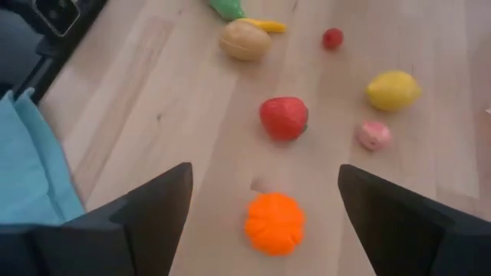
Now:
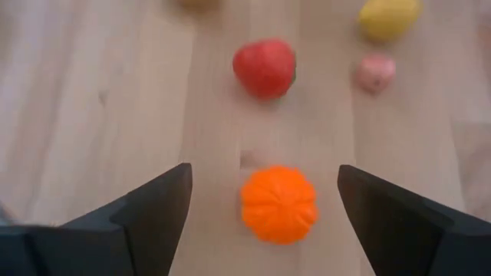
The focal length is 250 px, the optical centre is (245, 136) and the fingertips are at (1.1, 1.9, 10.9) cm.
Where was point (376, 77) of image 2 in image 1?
[373, 138]
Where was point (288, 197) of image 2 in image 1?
[282, 217]
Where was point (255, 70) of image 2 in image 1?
[274, 118]
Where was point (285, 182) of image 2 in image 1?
[282, 206]
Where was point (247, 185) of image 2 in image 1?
[253, 203]
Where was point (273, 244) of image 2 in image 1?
[266, 254]
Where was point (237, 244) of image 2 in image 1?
[236, 250]
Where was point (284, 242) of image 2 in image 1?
[274, 254]
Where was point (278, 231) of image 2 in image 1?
[271, 244]
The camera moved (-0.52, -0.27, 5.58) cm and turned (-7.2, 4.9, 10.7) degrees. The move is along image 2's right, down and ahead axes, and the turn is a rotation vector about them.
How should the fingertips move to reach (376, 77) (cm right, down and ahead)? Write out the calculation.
In image 1: (373, 138)
Lens distortion: small
With the camera's turn undone = (373, 138) rotated by (7.2, -4.9, -10.7) degrees = (344, 86)
Parallax in x = 344 - 376 = -32 px
Pixels from centre = 344 - 245 = 99 px
Depth = (focal length * move right - pixels from centre * move ahead) / parallax = (250 * (-0.52) - 99 * 5.58) / (-32) = (-130 - 552.42) / (-32) = -682.42 / (-32) = 21.3 cm
Right of the camera ≈ 11.3 cm
Down from the camera ≈ -5.1 cm
Offset = (right, down, depth) - fingertips = (11.3, -5.1, 21.3) - (1.1, 1.9, 10.9) = (10.2, -7.0, 10.4) cm
Would the fingertips close on that exact spot? no
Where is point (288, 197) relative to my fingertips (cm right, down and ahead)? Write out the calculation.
In image 1: (282, 217)
Lens distortion: small
With the camera's turn undone = (282, 217) rotated by (7.2, -4.9, -10.7) degrees = (271, 177)
Parallax in y = 177 - 197 = -20 px
Pixels from centre = 177 - 136 = 41 px
Depth = (focal length * move down - pixels from centre * move ahead) / parallax = (250 * (-0.27) - 41 * 5.58) / (-20) = (-67.5 - 228.78) / (-20) = -296.28 / (-20) = 14.8 cm
Right of the camera = (x - centre x) * depth / focal length = (288 - 245) * 14.8 / 250 = 2.5 cm
Down from the camera = (y - centre y) * depth / focal length = (197 - 136) * 14.8 / 250 = 3.6 cm
Offset = (right, down, depth) - fingertips = (2.5, 3.6, 14.8) - (1.1, 1.9, 10.9) = (1.4, 1.7, 3.9) cm
Would the fingertips close on that exact spot? no
